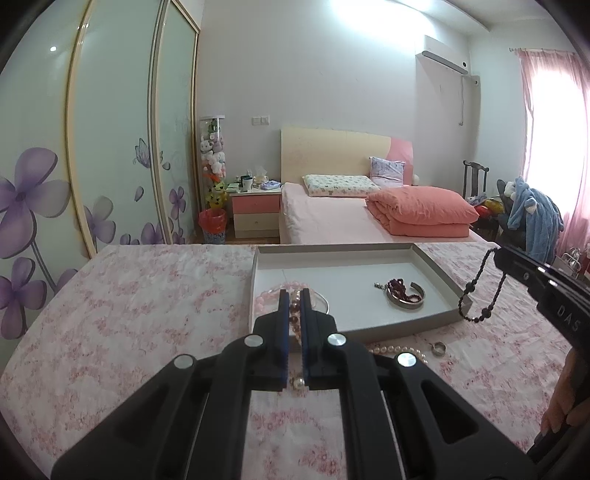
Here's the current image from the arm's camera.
Give me the range from the camera to the surface at <240, 79>.
1.83 m
Give me the range from the camera to the surface at <484, 228>.
1.91 m
Give me the range from the camera to the surface at <274, 345>.
0.08 m
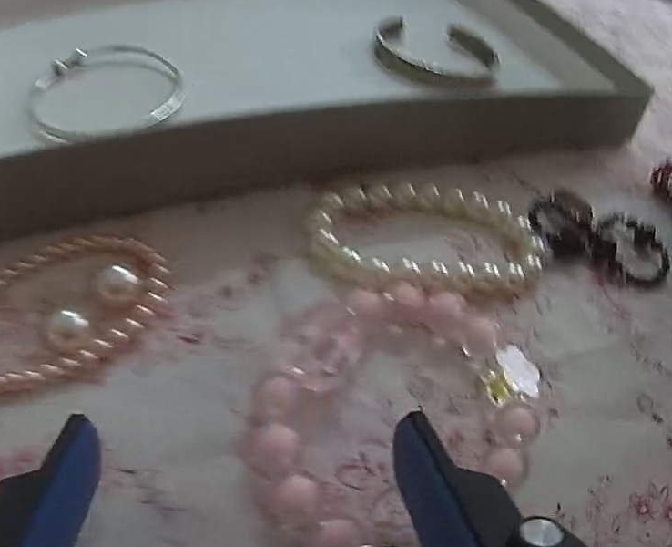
Give me the range from the camera to the surface at <115, 356>.
0.15 m
Give me the range from the camera to the surface at <535, 277>.
0.19 m
Give me the range from the camera to the surface at <49, 47>.
0.25 m
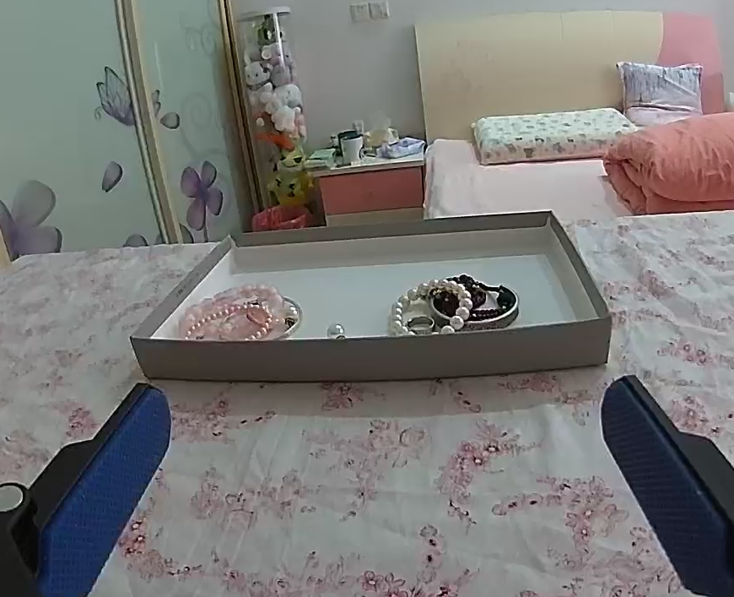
Give me the range from the camera to the surface at <413, 100>.
2.32 m
Give me the range from the camera to the surface at <432, 344>.
0.32 m
Give me the range from the camera to the surface at <312, 326>.
0.42 m
